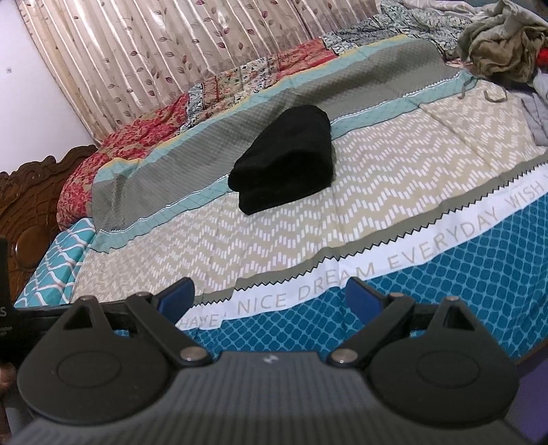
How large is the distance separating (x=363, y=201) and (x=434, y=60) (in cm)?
58.8

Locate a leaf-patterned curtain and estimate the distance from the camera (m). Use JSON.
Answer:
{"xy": [137, 51], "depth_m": 1.091}

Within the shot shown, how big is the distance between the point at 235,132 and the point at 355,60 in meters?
0.422

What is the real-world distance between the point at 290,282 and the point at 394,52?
2.233 ft

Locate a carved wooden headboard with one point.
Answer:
(31, 192)

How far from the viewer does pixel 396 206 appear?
27.9 centimetres

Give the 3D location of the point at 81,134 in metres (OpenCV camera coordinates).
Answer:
(-1.244, -0.560, 1.269)

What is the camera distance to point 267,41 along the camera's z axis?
1.128m

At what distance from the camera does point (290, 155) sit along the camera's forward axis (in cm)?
38.4

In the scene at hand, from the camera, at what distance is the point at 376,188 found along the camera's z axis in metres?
0.319

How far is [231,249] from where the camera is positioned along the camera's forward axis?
0.411 m

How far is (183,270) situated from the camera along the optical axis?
0.430 meters

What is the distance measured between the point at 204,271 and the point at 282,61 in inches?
38.45

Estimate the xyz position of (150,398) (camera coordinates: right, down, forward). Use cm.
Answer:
(-2.5, 3.6, 3.8)

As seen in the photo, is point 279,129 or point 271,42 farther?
point 271,42

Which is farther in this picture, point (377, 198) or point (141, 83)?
point (141, 83)

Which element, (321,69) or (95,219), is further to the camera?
(95,219)

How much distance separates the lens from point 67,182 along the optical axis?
93.6cm

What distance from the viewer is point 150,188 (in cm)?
81.2
